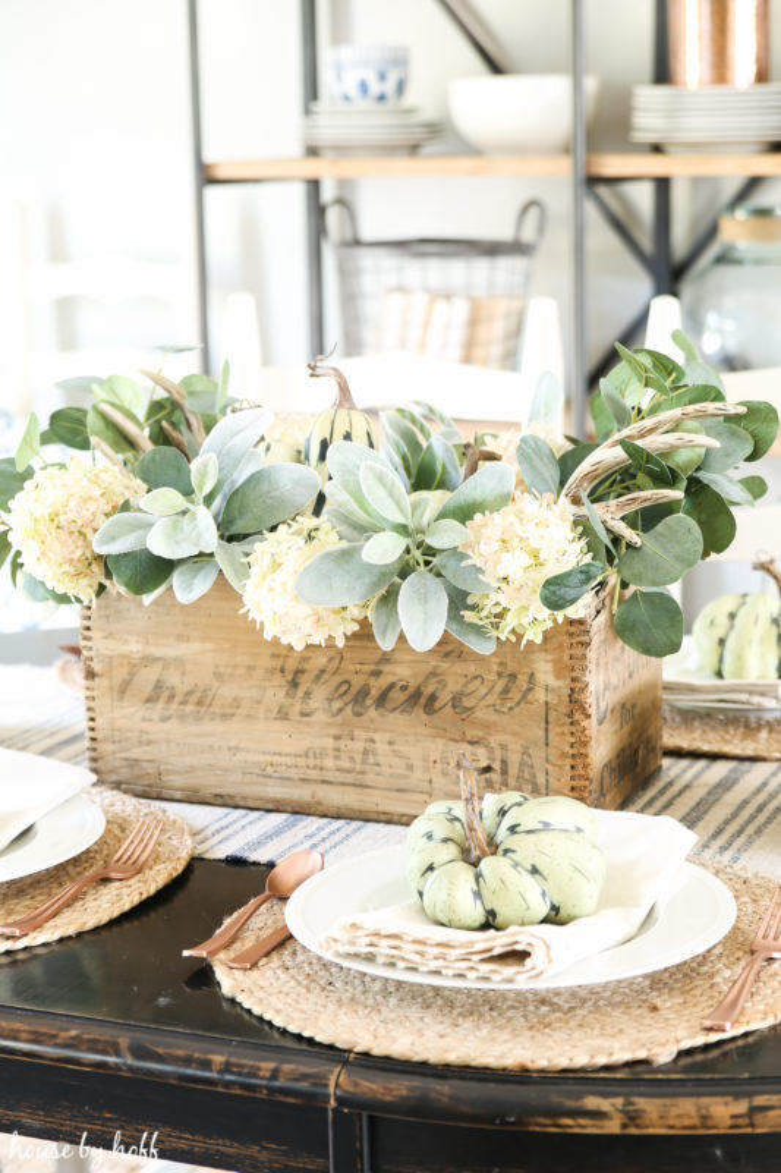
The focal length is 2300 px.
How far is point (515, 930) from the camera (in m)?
1.367
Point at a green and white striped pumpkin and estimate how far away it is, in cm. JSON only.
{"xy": [506, 862], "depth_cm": 140.2}
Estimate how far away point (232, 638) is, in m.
1.776
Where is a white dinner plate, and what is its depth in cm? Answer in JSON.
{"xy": [629, 959], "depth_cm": 138.7}
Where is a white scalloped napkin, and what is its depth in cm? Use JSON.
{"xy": [529, 946], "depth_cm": 136.1}
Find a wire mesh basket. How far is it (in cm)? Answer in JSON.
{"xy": [435, 291], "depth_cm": 381.8}
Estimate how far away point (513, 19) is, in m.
3.779
